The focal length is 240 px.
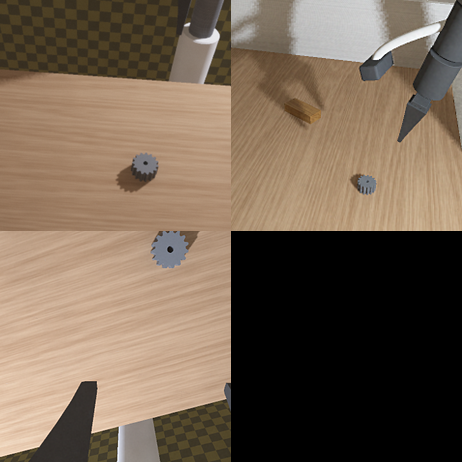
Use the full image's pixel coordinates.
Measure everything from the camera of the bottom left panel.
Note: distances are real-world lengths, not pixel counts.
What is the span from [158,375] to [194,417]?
505mm

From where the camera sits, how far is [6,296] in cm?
30.8

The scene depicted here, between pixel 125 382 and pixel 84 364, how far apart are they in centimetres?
6.4

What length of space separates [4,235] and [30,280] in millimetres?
56

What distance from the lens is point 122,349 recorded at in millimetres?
323

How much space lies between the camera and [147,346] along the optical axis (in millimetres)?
320

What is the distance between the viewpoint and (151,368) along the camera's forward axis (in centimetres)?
33.0

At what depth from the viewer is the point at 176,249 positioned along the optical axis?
0.856 ft

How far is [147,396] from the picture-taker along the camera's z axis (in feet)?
1.130

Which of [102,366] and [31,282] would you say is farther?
[102,366]

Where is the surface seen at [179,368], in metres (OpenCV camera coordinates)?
(0.089, 0.031, 0.329)

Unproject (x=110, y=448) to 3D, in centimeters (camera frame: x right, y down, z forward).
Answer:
(-1.4, 32.2, 75.4)

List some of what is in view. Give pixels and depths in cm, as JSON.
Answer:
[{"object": "gear", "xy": [174, 248], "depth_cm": 26.1}]

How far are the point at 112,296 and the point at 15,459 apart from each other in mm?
805

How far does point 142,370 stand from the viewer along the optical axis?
1.089ft

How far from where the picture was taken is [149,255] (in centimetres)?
28.4
